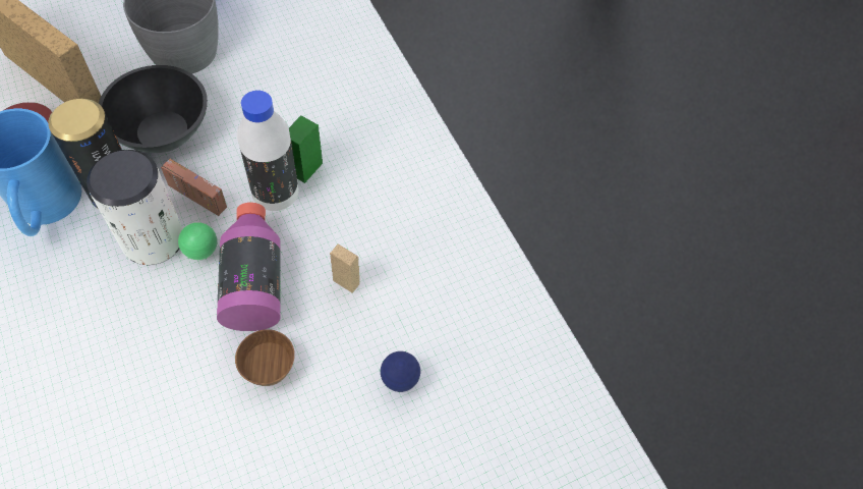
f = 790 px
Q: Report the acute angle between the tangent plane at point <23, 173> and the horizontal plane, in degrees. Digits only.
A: 89
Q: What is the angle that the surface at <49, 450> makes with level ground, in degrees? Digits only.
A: 0
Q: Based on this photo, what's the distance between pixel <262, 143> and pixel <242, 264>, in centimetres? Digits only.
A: 12.2
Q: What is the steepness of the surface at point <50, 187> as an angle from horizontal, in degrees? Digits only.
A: 89
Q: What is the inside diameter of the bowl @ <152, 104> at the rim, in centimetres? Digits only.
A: 11.2
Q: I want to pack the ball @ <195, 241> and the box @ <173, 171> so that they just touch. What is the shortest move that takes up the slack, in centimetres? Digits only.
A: 2.6
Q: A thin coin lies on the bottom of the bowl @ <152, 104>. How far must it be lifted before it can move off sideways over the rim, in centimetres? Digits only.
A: 4.5
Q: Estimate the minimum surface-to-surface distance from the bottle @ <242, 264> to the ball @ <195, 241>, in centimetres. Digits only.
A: 0.9
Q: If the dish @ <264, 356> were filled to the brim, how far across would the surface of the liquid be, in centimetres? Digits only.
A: 5.5
